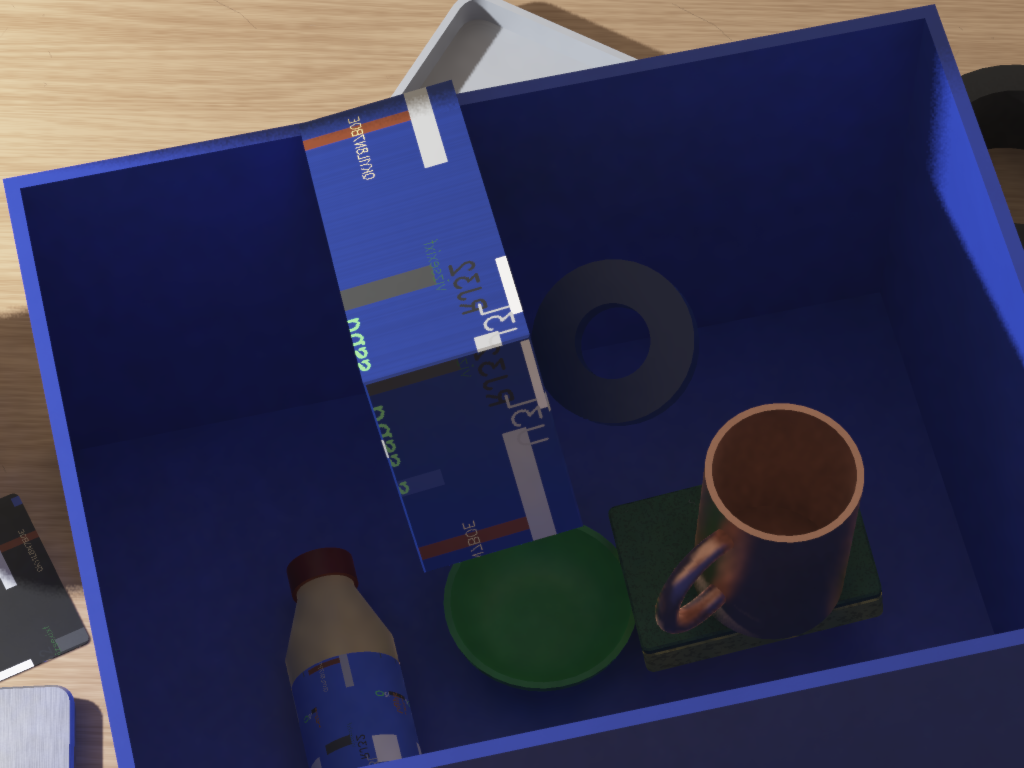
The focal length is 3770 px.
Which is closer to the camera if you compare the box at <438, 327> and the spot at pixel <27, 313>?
The box at <438, 327>.
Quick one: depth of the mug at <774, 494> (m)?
1.63 m.
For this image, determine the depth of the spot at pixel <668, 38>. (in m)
1.86 m.
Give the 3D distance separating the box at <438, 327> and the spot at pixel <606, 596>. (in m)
0.27 m.
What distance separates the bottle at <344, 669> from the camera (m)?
1.63 m.
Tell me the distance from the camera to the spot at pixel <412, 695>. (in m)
1.67 m.
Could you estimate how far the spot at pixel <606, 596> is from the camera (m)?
1.69 m.
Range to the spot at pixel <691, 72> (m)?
1.59 m.
